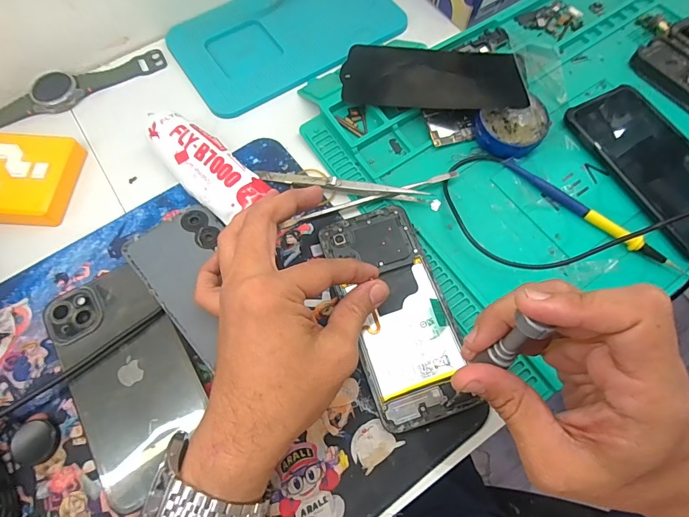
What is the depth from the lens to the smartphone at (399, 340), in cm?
29.6
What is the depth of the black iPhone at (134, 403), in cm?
28.0
